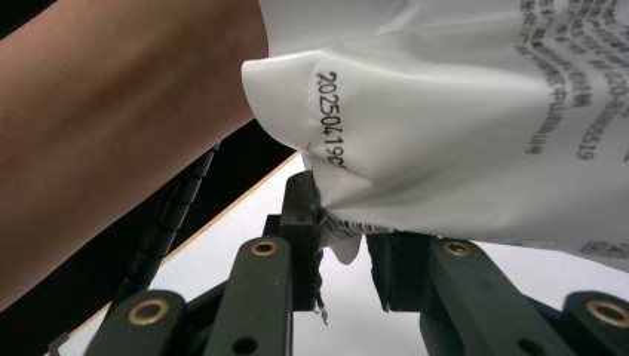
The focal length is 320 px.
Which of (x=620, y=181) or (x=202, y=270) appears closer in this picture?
(x=620, y=181)

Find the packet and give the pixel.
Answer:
(459, 111)

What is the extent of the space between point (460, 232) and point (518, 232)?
0.01m

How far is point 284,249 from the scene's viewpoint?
7.1 cm

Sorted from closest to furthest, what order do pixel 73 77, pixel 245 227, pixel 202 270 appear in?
pixel 73 77 < pixel 202 270 < pixel 245 227

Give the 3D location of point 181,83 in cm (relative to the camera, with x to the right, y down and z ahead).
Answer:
(-4.8, -3.4, 11.7)

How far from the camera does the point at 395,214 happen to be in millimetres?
78

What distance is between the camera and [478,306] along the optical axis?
5.4 centimetres

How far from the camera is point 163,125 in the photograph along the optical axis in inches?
4.78

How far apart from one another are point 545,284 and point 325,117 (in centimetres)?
20.7

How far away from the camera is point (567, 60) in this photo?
0.200 ft

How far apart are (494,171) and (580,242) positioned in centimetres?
2.7

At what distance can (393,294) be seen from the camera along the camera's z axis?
0.262 feet

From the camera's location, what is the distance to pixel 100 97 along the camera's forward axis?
0.11m

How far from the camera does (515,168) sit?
6.8cm

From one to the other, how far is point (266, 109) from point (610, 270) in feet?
0.77

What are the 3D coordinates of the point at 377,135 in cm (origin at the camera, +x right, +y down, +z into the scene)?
(1.4, -0.9, 7.0)
